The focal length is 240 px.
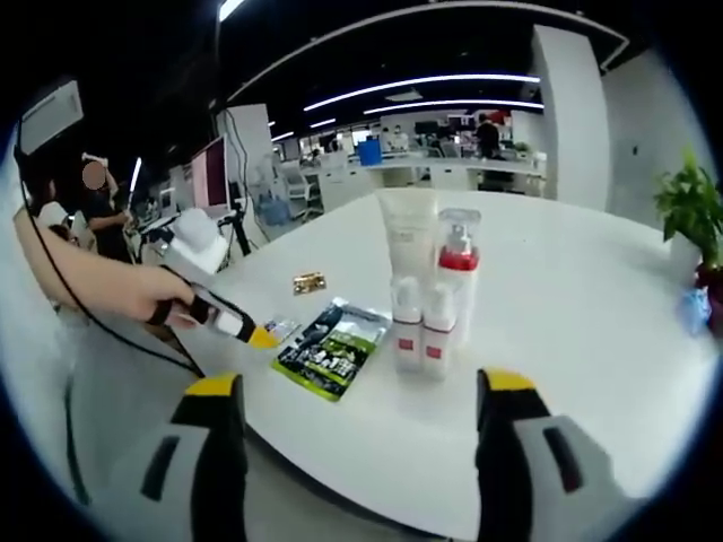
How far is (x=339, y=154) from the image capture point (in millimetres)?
2970

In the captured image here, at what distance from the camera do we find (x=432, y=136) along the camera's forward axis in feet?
14.530

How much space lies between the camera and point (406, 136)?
16.360 feet

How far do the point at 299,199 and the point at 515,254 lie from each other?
3.408 meters

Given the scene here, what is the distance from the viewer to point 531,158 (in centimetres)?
331.8

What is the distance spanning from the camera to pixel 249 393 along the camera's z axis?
24.2cm

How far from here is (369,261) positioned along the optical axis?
19.83 inches

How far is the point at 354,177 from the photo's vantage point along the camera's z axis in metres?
2.750

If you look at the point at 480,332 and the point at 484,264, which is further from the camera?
the point at 484,264

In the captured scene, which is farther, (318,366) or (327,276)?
(327,276)

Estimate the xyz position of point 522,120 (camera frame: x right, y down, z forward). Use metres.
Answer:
(3.795, -3.480, 3.701)

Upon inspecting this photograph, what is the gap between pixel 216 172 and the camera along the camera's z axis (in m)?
0.599

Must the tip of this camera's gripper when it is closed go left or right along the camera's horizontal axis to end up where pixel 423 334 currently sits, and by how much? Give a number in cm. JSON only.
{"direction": "right", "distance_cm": 4.6}

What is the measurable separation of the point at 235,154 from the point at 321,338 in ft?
15.154

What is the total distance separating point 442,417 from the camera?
7.46 inches

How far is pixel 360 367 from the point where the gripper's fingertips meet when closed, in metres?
0.147

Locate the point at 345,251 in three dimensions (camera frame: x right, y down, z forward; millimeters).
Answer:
(-35, -44, 575)

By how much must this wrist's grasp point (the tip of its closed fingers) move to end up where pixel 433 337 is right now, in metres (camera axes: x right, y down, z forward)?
(0.054, 0.005, 0.071)

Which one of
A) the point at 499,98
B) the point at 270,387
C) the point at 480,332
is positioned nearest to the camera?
the point at 270,387

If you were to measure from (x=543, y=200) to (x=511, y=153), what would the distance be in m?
2.936

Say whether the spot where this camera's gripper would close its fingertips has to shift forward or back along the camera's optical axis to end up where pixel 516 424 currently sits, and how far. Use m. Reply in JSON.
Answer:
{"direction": "back", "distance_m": 0.073}

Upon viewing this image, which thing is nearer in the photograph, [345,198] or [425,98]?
[345,198]

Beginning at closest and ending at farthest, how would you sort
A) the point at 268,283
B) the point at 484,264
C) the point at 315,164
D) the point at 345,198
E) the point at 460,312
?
the point at 460,312 < the point at 484,264 < the point at 268,283 < the point at 345,198 < the point at 315,164

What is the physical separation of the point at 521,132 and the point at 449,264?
6.078 m

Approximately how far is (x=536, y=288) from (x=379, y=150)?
2938 millimetres

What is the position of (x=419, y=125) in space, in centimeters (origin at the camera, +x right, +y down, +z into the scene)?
(139.4, -333.4, 464.8)

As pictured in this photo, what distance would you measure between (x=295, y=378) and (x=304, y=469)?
0.387 ft
